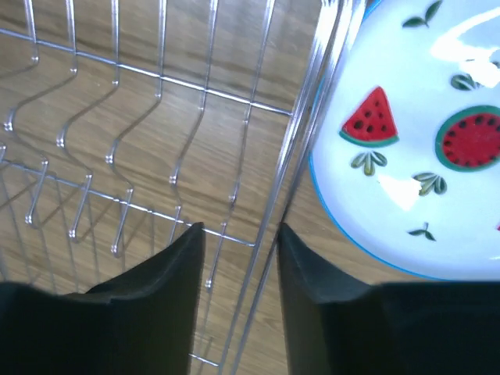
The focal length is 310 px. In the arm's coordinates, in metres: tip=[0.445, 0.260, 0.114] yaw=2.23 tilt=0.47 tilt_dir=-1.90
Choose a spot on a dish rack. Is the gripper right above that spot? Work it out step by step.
Dish rack: pixel (70, 211)
Where the gripper would land: (277, 159)
Offset right in the picture: about -0.218 m
Offset up in the picture: about -0.079 m
Picture right, in the arm's axes = (cos(yaw), sin(yaw)) = (cos(2.23), sin(2.23)) = (-0.612, 0.790)
Picture up, in the arm's axes = (-sin(yaw), cos(yaw)) = (-0.790, -0.612)
Move = offset right * picture right + offset up * picture up = -0.218 * (-0.612, 0.790) + (-0.079) * (-0.790, -0.612) = (0.196, -0.124) m
New position = tip + move = (0.445, 0.260) + (0.196, -0.124) = (0.641, 0.136) m
Distance to move = sqrt(0.196^2 + (-0.124)^2) = 0.232 m
Lined up (within 0.02 m)? 0.232 >= 0.02, so no
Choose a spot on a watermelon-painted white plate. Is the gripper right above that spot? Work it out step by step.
Watermelon-painted white plate: pixel (405, 155)
Where the gripper would land: (277, 159)
Offset right in the picture: about 0.085 m
Offset up in the picture: about 0.013 m
Picture right, in the arm's axes = (cos(yaw), sin(yaw)) = (cos(2.23), sin(2.23)) = (-0.612, 0.790)
Picture up, in the arm's axes = (-sin(yaw), cos(yaw)) = (-0.790, -0.612)
Move = offset right * picture right + offset up * picture up = 0.085 * (-0.612, 0.790) + 0.013 * (-0.790, -0.612) = (-0.062, 0.059) m
New position = tip + move = (0.445, 0.260) + (-0.062, 0.059) = (0.383, 0.319) m
Distance to move = sqrt((-0.062)^2 + 0.059^2) = 0.086 m
Lined up (within 0.02 m)? 0.086 >= 0.02, so no
